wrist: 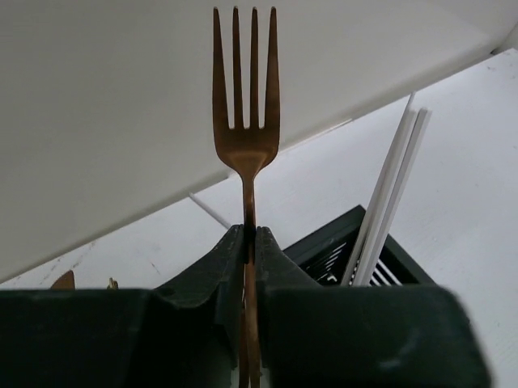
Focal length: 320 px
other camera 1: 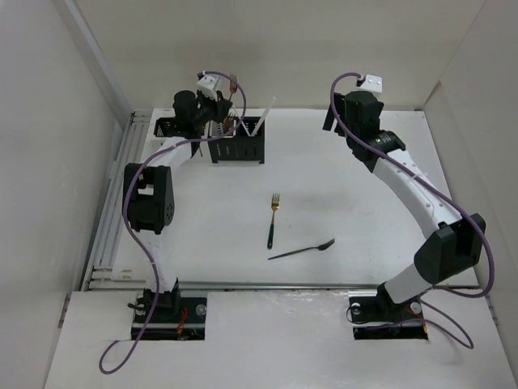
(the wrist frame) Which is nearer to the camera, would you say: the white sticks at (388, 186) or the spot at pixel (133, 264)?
The white sticks at (388, 186)
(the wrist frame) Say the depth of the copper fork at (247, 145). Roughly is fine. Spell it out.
One hundred twenty-nine millimetres
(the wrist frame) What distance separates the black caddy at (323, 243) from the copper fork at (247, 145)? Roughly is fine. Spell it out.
One hundred twenty-four millimetres
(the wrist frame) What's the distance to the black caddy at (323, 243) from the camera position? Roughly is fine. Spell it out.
Two hundred twenty-nine millimetres
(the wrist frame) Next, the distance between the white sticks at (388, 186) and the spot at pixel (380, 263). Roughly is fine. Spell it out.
Sixty-three millimetres
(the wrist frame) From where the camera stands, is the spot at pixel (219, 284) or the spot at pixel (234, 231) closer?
The spot at pixel (219, 284)
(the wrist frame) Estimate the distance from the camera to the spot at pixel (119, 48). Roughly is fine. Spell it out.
Two hundred twenty-six millimetres
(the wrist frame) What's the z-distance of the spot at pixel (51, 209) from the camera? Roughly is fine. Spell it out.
Three hundred millimetres
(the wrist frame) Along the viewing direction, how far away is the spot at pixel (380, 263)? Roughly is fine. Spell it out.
Two hundred forty-one millimetres
